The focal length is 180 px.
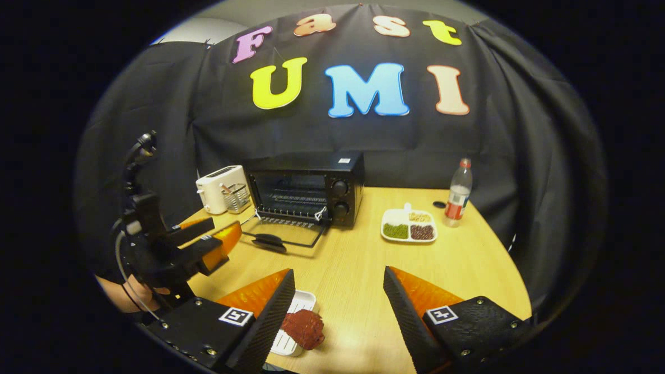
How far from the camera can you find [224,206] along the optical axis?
0.62 m

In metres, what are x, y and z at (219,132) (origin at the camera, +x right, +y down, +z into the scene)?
(-0.650, -0.364, 0.843)

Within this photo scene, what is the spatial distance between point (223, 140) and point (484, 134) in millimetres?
1302

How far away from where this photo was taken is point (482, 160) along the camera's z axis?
0.57 meters

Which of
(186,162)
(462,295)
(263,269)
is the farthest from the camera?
(186,162)

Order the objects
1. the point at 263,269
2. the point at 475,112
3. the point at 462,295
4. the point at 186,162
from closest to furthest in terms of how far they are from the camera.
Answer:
the point at 462,295, the point at 263,269, the point at 475,112, the point at 186,162

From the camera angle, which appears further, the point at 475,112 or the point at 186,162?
the point at 186,162

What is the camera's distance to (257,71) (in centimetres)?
68.8

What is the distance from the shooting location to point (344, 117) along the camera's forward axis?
0.69 m

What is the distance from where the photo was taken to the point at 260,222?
0.53m

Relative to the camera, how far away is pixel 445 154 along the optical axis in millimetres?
625

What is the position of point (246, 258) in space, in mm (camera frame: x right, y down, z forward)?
(-215, 198, 376)

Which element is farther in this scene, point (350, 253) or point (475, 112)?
point (475, 112)

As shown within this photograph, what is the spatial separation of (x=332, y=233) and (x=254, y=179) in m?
0.29

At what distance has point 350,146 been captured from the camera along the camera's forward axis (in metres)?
0.72

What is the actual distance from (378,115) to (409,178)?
0.32 metres

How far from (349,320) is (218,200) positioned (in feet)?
2.09

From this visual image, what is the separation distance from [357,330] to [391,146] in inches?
26.90

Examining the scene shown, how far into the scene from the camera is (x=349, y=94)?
2.130 feet

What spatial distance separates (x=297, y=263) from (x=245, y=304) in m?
0.31

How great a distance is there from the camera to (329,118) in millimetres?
705

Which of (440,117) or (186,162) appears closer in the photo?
(440,117)

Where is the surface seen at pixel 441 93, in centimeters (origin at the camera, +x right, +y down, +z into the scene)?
(44.1, -45.2, 54.9)
